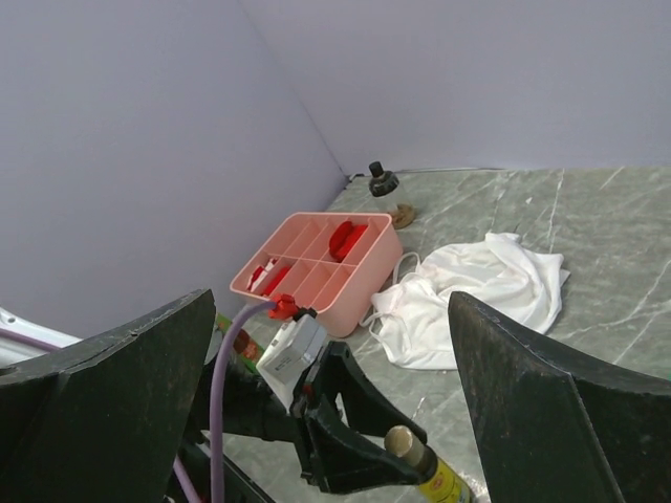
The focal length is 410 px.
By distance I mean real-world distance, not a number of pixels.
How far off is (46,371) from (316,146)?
105.8cm

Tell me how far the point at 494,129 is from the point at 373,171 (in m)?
0.242

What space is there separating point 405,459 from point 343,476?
5.5 centimetres

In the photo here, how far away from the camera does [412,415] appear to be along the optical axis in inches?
21.16

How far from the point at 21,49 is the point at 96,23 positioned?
13.1cm

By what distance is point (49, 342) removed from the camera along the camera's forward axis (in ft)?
1.300

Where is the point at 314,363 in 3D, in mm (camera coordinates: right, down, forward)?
(-25, 97, 354)

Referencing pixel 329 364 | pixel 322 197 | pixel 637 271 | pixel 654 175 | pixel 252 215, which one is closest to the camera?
pixel 329 364

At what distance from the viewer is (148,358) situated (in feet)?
0.336

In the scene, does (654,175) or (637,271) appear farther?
(654,175)

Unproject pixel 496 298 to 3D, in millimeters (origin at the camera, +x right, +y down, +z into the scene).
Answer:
(216, 68, 581)

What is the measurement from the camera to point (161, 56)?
2.627ft

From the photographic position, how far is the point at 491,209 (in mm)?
757

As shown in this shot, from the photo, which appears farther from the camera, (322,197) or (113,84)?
(322,197)

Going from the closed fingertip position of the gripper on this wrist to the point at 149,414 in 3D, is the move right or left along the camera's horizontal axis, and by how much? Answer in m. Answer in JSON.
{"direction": "left", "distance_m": 0.044}

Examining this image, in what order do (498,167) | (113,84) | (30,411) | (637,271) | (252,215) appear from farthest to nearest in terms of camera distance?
(252,215) → (498,167) → (113,84) → (637,271) → (30,411)

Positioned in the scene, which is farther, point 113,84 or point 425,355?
point 113,84

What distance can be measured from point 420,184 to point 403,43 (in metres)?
0.302

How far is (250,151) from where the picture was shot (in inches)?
37.66

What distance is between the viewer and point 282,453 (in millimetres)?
596

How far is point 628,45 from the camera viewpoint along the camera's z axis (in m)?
0.557

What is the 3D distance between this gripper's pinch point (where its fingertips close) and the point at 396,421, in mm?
269

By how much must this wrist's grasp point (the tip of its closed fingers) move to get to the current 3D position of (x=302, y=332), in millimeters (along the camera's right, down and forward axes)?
(-26, 45, 165)

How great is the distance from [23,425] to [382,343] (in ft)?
1.976

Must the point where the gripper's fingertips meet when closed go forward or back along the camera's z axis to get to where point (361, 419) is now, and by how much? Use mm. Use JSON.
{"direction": "forward", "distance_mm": 231}

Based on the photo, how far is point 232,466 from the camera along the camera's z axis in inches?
24.35

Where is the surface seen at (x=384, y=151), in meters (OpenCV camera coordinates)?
(0.100, -0.242, 1.013)
